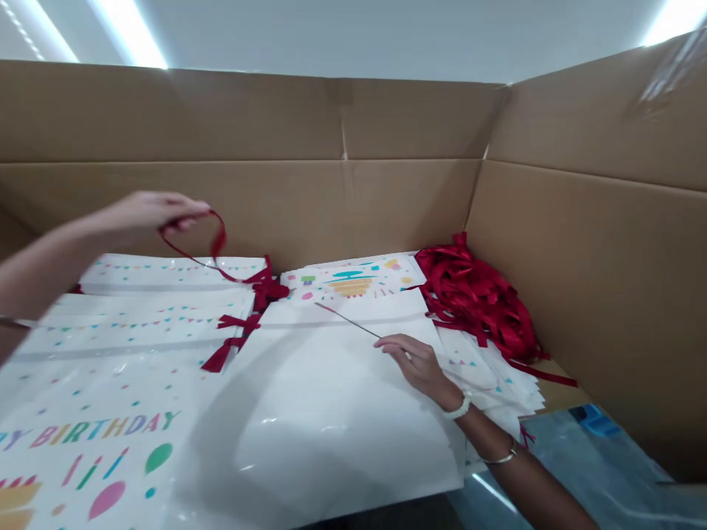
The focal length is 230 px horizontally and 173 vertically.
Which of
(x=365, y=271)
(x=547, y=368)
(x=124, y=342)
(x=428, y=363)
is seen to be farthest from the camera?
(x=365, y=271)

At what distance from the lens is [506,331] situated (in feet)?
1.446

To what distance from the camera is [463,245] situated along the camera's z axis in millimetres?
713

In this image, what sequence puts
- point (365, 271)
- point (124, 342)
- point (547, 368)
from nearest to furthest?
point (547, 368) → point (124, 342) → point (365, 271)

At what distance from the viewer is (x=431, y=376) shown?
0.301m

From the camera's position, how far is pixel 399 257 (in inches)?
30.14

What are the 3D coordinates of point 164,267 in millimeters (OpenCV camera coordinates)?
(-481, 11, 675)

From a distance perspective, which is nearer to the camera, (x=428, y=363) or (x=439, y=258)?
(x=428, y=363)

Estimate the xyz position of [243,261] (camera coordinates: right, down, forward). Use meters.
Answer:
(-0.291, -0.011, 0.674)

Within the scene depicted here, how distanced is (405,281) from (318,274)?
273 millimetres

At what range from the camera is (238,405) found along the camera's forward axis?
400 millimetres

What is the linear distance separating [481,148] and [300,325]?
2.341 ft

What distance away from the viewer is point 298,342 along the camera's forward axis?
1.643 ft

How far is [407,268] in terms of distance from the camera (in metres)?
0.711

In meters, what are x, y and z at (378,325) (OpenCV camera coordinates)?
(0.056, 0.177, 0.505)

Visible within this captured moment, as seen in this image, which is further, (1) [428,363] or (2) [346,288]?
(2) [346,288]

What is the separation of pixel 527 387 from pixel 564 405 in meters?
0.065

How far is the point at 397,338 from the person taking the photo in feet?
1.081

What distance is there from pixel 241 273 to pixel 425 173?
58.6 centimetres

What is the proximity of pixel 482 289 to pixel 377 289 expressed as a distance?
28.5cm

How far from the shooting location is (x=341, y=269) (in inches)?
30.33

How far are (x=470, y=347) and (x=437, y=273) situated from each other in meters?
0.260

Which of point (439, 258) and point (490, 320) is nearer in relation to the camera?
point (490, 320)
